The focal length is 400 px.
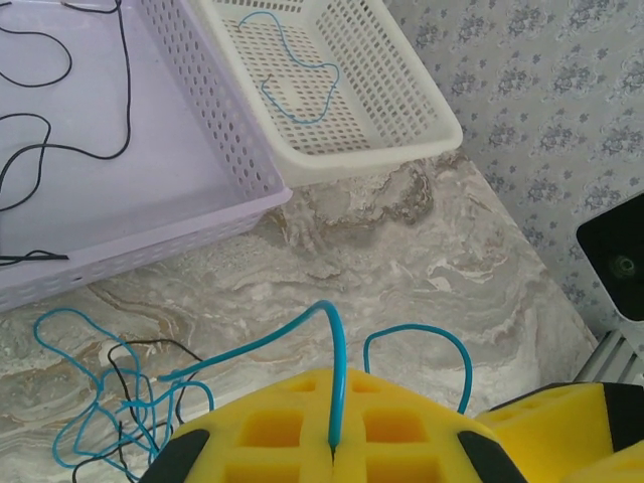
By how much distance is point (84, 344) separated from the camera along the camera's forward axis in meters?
0.291

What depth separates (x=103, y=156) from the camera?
36.0 centimetres

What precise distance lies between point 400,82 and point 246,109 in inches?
9.91

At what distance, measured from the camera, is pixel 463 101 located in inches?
27.77

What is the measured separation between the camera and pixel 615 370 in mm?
578

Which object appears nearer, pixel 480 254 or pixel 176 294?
pixel 176 294

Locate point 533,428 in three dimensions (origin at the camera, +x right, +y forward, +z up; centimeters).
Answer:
(6.5, 12.3, -5.8)

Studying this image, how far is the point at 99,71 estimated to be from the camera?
39.6cm

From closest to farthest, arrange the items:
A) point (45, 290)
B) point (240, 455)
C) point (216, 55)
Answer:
point (240, 455) → point (45, 290) → point (216, 55)

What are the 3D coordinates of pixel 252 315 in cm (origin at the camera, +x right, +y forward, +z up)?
(-6.8, 36.1, -6.7)

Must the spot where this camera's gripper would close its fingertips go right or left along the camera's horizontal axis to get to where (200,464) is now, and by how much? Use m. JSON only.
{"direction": "left", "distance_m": 0.019}

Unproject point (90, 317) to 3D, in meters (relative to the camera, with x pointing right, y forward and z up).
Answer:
(-0.182, 0.301, -0.058)

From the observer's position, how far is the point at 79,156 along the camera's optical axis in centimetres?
35.0

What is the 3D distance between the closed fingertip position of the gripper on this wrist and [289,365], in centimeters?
27.7

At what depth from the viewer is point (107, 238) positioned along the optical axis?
0.330 meters

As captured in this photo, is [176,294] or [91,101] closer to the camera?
[176,294]

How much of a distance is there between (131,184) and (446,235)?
388 millimetres

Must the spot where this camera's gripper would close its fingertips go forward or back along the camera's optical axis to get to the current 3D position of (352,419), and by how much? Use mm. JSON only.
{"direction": "back", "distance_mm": 26}

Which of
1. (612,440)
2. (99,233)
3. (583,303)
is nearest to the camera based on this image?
(612,440)

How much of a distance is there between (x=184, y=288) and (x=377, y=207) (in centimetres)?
25.9

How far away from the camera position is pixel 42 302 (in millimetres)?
291

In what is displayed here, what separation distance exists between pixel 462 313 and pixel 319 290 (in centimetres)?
19.6

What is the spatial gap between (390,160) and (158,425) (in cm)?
30.3

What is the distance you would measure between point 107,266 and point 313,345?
19.1cm

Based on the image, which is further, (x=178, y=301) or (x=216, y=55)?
(x=216, y=55)

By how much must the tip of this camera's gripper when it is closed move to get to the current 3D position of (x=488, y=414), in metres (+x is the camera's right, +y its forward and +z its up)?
(0.056, 0.045, -0.025)

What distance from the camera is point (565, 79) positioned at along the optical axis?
579 mm
